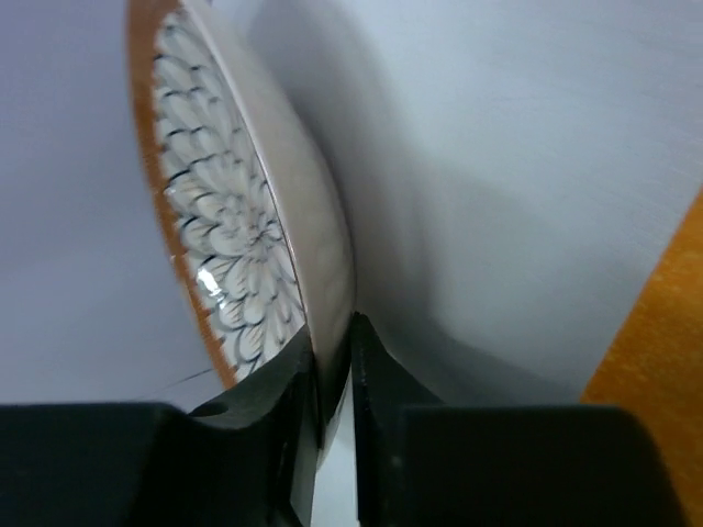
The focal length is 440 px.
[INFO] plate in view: true
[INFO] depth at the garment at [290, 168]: garment not visible
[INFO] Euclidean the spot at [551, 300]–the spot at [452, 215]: 3.1 cm
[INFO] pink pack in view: false
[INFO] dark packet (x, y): no dark packet visible
